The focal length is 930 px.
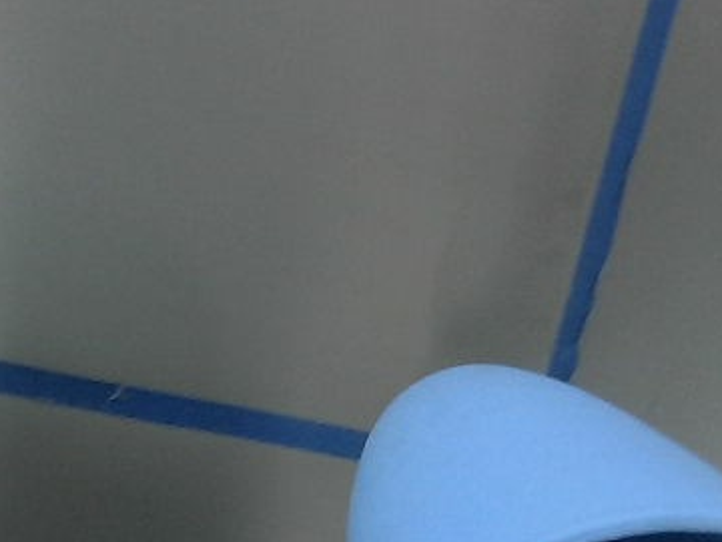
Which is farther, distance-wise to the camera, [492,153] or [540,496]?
[492,153]

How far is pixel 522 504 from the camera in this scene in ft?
0.45

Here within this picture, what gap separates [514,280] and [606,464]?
0.520ft

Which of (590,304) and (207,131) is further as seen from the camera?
(590,304)

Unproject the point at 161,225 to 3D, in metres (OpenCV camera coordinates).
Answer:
(-0.061, -0.014, 0.282)

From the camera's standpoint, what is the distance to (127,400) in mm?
281

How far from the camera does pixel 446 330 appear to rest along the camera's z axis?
0.30 meters

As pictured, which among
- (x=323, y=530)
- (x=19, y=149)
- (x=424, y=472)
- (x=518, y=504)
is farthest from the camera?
(x=323, y=530)

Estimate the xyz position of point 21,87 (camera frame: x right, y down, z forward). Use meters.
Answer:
(-0.101, -0.054, 0.272)

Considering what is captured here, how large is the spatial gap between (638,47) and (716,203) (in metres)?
0.06

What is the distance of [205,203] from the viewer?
0.28 m

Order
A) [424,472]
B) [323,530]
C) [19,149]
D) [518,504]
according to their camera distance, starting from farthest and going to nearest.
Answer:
[323,530] > [19,149] > [424,472] > [518,504]

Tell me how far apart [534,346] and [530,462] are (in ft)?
0.52

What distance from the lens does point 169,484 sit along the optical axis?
0.934ft

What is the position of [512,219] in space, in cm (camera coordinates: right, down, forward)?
(4.8, -1.6, 30.4)

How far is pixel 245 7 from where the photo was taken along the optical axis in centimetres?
28.5

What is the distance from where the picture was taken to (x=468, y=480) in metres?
0.15

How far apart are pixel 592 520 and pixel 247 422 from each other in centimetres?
17.5

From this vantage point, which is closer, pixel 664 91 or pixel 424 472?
pixel 424 472

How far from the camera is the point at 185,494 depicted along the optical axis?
286 millimetres

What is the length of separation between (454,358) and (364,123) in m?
0.08

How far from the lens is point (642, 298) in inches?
12.37

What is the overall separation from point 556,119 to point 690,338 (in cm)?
8.6
